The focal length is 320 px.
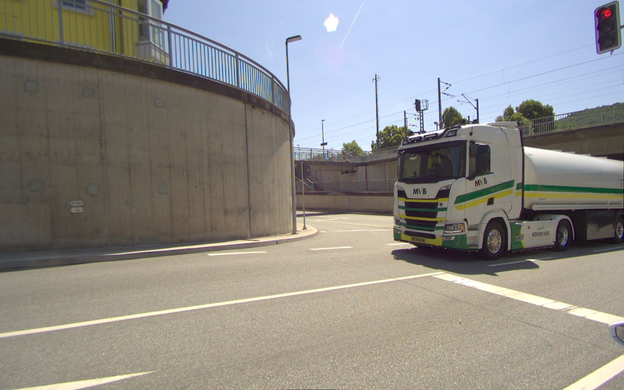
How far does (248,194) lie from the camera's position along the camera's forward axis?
11.2 metres

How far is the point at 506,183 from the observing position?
858cm

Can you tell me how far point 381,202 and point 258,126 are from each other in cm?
2397

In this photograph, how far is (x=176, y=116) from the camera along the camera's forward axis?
9089 mm

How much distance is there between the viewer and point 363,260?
26.3 feet

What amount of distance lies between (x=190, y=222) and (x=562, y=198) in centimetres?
1174

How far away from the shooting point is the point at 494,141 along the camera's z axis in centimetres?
843

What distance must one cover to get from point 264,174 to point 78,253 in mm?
6236

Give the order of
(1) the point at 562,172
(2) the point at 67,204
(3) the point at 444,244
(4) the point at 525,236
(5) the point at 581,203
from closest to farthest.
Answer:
(2) the point at 67,204
(3) the point at 444,244
(4) the point at 525,236
(1) the point at 562,172
(5) the point at 581,203

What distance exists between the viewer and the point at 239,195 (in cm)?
1076

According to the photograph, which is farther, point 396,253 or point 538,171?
point 538,171

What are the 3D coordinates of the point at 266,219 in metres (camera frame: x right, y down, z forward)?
(-1.81, 0.80, 12.16)

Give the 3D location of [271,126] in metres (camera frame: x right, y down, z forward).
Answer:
(-1.73, -2.73, 12.91)

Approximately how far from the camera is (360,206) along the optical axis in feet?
118

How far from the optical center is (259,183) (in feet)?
38.7

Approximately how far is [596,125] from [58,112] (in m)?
28.8

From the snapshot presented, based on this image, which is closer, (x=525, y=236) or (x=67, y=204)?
(x=67, y=204)

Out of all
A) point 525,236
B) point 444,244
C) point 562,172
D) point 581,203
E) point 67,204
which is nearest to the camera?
point 67,204

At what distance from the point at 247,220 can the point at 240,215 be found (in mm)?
393

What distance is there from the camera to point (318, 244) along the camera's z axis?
11.1m

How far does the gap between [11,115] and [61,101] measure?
0.96 m

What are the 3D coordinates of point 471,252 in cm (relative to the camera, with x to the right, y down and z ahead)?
(459, 155, 938)

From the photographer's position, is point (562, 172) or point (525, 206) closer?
point (525, 206)
